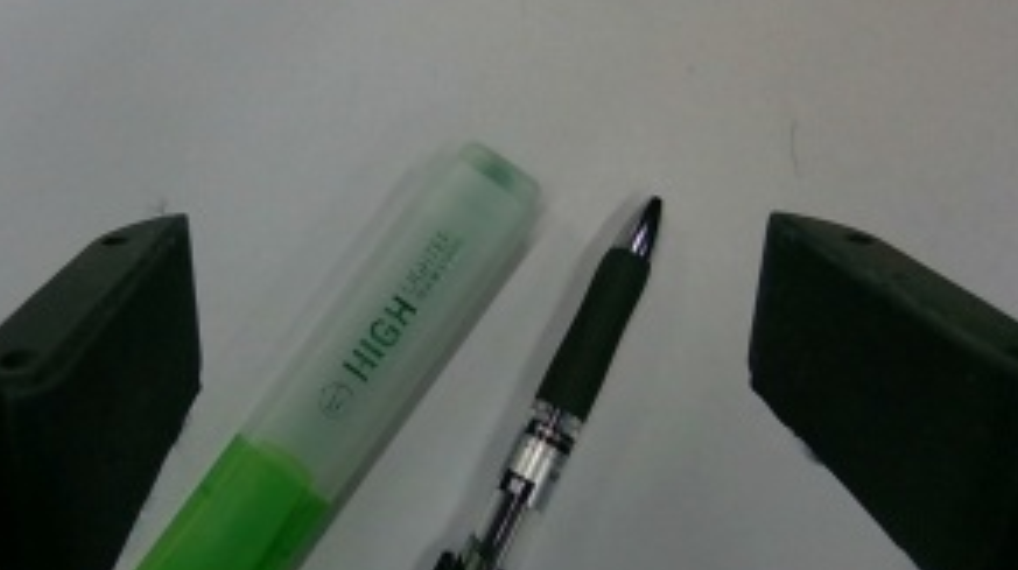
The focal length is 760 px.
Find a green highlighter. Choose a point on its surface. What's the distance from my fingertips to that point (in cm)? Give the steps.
Where the fingertips would meet: at (480, 253), depth ≈ 11.4 cm
Green highlighter: at (250, 526), depth ≈ 14.8 cm
Forward = object depth - fingertip depth = 14.8 - 11.4 = 3.4 cm
Right of the fingertips ≈ -4.2 cm
Down from the fingertips ≈ 5.5 cm
Distance = √(forward² + right² + down²) = √(3.4² + (-4.2)² + 5.5²) = 7.7 cm
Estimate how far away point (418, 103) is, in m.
0.188
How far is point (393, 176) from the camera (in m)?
0.182
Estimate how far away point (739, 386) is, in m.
0.172
